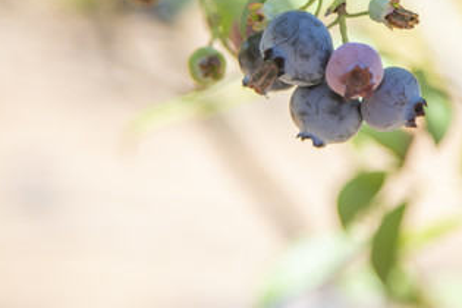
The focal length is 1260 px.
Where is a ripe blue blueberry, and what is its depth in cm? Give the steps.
Pixel: (297, 47)
Opposite edges: (280, 15), (316, 84)
Apparent span = √((316 − 280)² + (84 − 15)²) = 78 px
True span ≈ 1.4 cm
Depth = focal length × true span / apparent span = 1260 × 1.4 / 78 = 22.6 cm
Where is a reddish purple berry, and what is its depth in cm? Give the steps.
Pixel: (354, 71)
Opposite edges: (327, 82), (380, 57)
Apparent span = √((380 − 327)² + (82 − 57)²) = 59 px
True span ≈ 1.1 cm
Depth = focal length × true span / apparent span = 1260 × 1.1 / 59 = 23.5 cm
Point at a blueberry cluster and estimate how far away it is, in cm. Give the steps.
Pixel: (329, 79)
Opposite edges: (244, 41), (415, 119)
Apparent span = √((415 − 244)² + (119 − 41)²) = 188 px
True span ≈ 3.5 cm
Depth = focal length × true span / apparent span = 1260 × 3.5 / 188 = 23.5 cm
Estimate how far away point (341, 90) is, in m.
0.23
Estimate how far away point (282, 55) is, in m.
0.23
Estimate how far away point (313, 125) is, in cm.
23.5
